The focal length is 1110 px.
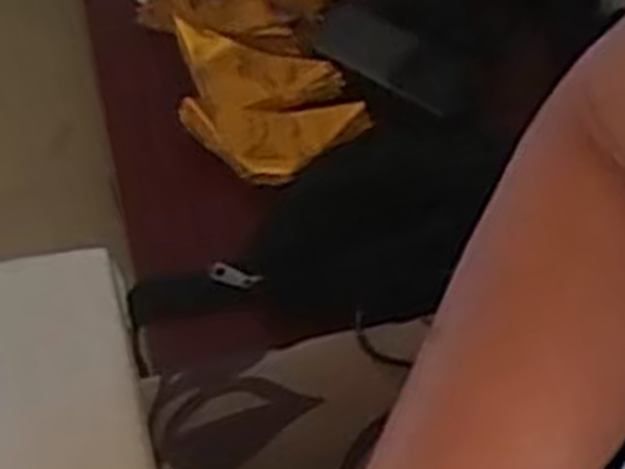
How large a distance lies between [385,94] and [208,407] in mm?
298

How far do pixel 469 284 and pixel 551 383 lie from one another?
51mm

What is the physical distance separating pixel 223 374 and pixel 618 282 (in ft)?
1.038

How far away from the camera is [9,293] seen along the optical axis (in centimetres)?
46.9

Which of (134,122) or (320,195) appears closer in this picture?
(320,195)

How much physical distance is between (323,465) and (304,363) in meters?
0.067

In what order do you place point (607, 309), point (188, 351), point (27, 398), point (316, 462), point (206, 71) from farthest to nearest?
point (206, 71), point (188, 351), point (316, 462), point (27, 398), point (607, 309)

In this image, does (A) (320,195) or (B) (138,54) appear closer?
(A) (320,195)

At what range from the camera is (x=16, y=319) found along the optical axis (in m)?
0.464

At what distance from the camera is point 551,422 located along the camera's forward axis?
0.368m

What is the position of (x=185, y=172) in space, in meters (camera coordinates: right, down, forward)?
(-0.103, -0.050, 0.900)

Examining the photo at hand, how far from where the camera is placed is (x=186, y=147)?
0.909 m

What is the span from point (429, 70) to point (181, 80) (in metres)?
0.211

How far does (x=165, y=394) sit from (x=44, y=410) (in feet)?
0.676

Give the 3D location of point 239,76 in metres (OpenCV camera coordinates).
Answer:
(-0.055, -0.119, 0.827)

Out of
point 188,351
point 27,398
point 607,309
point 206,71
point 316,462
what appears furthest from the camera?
point 206,71

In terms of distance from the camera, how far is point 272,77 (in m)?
0.825

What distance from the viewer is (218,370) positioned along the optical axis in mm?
640

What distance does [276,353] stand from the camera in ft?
2.118

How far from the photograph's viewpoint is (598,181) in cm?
37.7

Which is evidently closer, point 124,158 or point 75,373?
point 75,373

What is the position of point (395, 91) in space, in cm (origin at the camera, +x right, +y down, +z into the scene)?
(6.1, -10.5, 81.9)

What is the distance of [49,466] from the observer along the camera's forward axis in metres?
0.431
